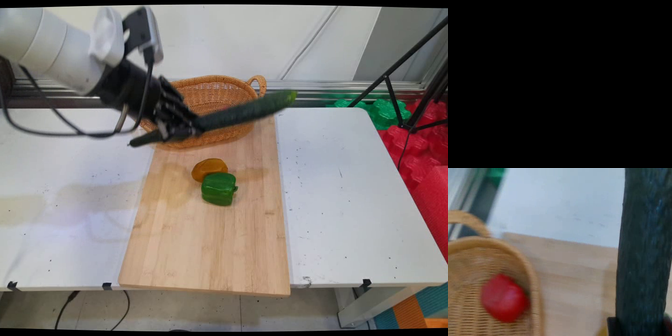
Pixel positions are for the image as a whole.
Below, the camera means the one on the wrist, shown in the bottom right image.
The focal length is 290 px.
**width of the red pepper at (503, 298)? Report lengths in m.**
0.08 m

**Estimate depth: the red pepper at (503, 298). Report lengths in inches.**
17 in

